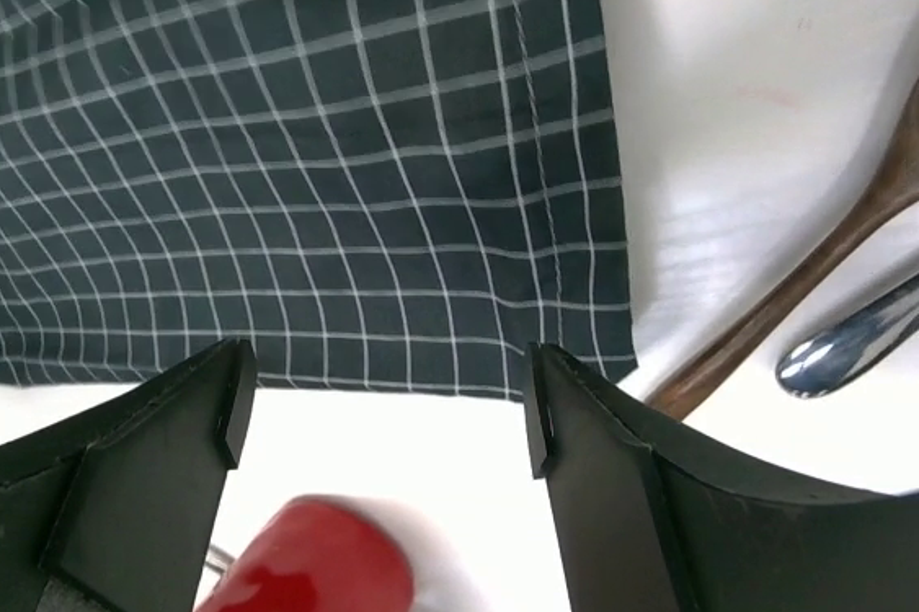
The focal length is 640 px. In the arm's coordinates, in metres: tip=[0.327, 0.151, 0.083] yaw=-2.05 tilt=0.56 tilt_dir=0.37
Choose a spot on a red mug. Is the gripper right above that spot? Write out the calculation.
Red mug: pixel (315, 598)
Going straight down, the gripper lands at: (474, 253)
Error right in the picture ~ -0.047 m
Error up in the picture ~ -0.151 m
Picture right, in the arm's axes = (cos(yaw), sin(yaw)) = (cos(-2.05), sin(-2.05)) = (-0.461, -0.887)
Picture up, in the arm's axes = (-sin(yaw), cos(yaw)) = (0.887, -0.461)
Move = error right * picture right + error up * picture up = -0.047 * (-0.461, -0.887) + (-0.151) * (0.887, -0.461) = (-0.112, 0.111) m
Goal = tip + move = (0.327, 0.151) + (-0.112, 0.111) = (0.215, 0.262) m
Length of the move = sqrt((-0.112)**2 + 0.111**2) = 0.158 m
Lined up (within 0.02 m)? 0.158 >= 0.02, so no
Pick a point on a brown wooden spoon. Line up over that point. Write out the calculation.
Brown wooden spoon: pixel (892, 190)
Going straight down, the gripper lands at: (474, 253)
Error right in the picture ~ 0.097 m
Error up in the picture ~ 0.036 m
Picture right, in the arm's axes = (cos(yaw), sin(yaw)) = (cos(-2.05), sin(-2.05)) = (-0.461, -0.887)
Picture up, in the arm's axes = (-sin(yaw), cos(yaw)) = (0.887, -0.461)
Move = error right * picture right + error up * picture up = 0.097 * (-0.461, -0.887) + 0.036 * (0.887, -0.461) = (-0.013, -0.103) m
Goal = tip + move = (0.327, 0.151) + (-0.013, -0.103) = (0.314, 0.048) m
Length of the move = sqrt((-0.013)**2 + (-0.103)**2) = 0.104 m
Lined up before the move (within 0.02 m)? 0.104 >= 0.02, so no
